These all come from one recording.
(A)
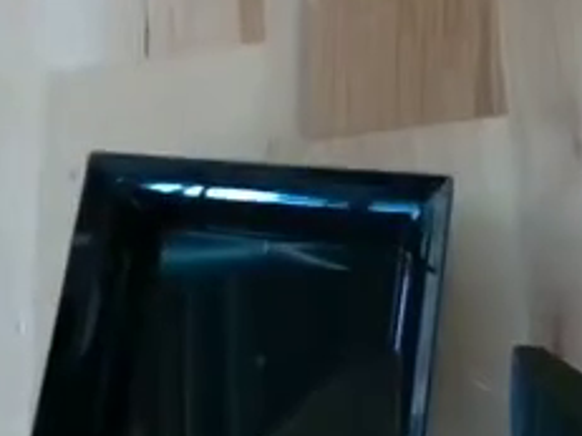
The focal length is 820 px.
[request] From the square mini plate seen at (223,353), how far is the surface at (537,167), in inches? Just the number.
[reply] 2.4
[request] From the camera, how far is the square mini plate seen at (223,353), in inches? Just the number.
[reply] 5.5
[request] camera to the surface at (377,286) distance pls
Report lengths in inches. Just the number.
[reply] 5.3
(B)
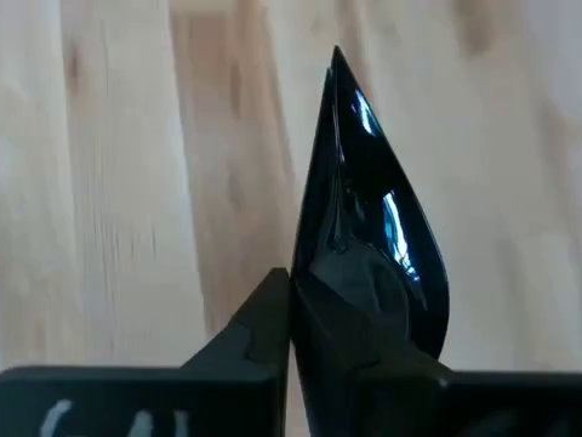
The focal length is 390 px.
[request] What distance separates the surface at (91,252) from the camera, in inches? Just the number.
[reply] 5.5
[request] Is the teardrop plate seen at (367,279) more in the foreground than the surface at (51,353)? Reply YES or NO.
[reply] YES.
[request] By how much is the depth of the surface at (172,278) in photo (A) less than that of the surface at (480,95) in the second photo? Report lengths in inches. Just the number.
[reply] 2.1
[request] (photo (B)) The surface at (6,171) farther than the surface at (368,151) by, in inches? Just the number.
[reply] 1.1
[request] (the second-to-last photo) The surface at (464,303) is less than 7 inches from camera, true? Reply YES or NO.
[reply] YES.
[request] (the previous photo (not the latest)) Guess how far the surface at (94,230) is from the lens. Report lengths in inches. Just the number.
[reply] 5.6
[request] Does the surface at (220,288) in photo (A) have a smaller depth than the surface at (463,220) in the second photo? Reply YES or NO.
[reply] YES.
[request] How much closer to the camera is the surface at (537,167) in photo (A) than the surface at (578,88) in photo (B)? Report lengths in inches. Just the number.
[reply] 3.2
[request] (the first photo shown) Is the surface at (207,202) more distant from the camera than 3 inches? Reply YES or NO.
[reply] YES.
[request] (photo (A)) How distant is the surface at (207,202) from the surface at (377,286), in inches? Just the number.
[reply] 1.2
